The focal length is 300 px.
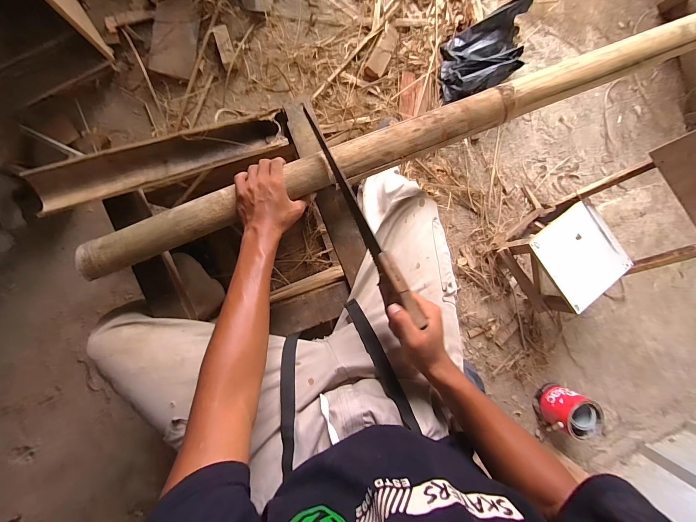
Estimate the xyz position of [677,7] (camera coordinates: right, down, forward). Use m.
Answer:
(1.319, -1.013, 1.192)

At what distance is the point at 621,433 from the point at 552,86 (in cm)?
152.6

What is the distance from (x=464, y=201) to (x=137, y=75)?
3.816ft

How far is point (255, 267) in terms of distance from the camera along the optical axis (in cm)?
42.0

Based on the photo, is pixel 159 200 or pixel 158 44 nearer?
pixel 159 200

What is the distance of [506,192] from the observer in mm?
1147

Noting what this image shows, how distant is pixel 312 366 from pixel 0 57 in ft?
4.165

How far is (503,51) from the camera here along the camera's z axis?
1.043 metres

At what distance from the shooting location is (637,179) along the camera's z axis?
1270 mm

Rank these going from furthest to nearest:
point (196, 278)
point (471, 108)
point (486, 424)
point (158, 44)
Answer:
point (158, 44) → point (196, 278) → point (471, 108) → point (486, 424)

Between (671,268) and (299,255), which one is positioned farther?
(671,268)

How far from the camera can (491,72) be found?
1025 millimetres

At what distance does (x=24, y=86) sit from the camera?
880mm

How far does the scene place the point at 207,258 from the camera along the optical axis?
0.910m

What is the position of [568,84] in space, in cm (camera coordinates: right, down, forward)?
(40.6, -32.6, 54.9)

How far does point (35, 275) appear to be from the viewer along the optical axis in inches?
36.85

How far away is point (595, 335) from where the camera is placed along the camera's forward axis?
4.067 ft

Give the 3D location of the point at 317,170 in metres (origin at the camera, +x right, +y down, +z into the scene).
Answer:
(-0.050, -0.150, 0.497)

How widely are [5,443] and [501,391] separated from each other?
1.705 meters

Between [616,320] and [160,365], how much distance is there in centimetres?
162.4

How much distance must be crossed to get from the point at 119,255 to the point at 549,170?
1411mm

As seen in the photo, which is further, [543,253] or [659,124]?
[659,124]

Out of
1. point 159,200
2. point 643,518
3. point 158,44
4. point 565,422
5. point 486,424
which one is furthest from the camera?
point 565,422
